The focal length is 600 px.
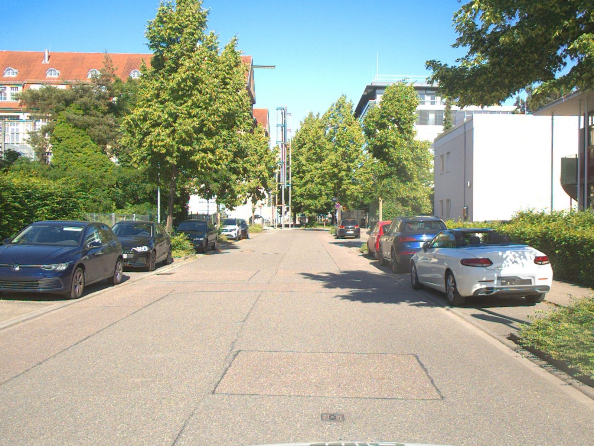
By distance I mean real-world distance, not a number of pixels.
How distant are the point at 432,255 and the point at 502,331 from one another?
13.3 feet

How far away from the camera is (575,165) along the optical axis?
29.5m

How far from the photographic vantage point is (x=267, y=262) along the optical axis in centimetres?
2188

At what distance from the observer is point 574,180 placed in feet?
96.8

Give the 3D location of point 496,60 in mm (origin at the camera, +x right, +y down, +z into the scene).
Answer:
(2433, -1887, 7188)

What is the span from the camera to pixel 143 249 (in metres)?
17.7

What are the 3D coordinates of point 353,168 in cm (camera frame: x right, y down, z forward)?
(572, -528, 6042)

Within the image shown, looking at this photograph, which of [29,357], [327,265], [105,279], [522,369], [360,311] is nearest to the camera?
[522,369]

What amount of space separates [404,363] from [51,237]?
9.93 metres

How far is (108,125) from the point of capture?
1454 inches

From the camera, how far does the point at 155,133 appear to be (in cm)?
2157

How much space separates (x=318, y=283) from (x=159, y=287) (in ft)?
12.8

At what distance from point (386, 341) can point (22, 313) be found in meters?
6.31

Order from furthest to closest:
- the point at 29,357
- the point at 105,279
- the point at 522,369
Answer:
the point at 105,279, the point at 29,357, the point at 522,369

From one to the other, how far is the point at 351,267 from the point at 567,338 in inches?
540

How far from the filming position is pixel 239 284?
578 inches

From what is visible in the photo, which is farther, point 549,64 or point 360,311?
point 360,311

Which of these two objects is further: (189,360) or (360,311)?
(360,311)

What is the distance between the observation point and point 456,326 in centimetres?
900

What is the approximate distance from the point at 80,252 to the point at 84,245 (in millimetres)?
378

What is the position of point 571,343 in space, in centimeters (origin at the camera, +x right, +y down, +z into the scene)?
(297, 125, 638)

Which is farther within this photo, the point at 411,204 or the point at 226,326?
the point at 411,204

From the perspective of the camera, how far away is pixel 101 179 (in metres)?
33.2
